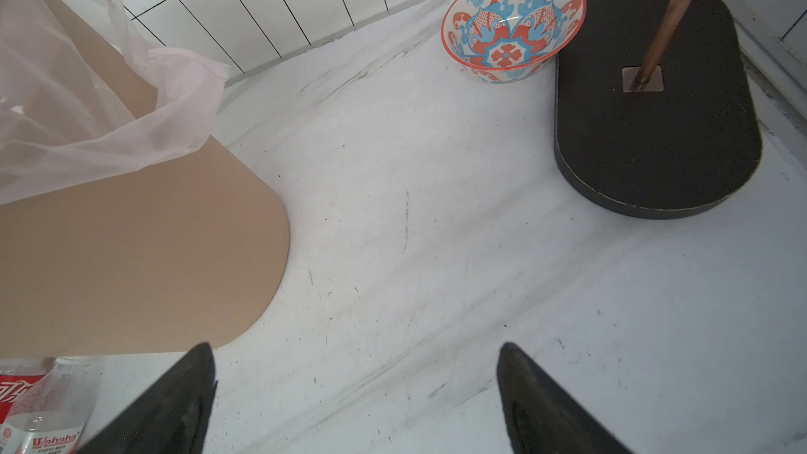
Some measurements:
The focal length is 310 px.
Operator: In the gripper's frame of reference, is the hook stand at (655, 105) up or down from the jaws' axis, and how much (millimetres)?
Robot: up 26 mm
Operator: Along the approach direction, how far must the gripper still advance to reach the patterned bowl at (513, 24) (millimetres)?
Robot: 320 mm
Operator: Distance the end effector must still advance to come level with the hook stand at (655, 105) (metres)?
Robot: 0.192 m
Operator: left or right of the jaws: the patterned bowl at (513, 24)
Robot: right
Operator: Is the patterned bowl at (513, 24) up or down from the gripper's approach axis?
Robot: up
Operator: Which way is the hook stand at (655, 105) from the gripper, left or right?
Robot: right
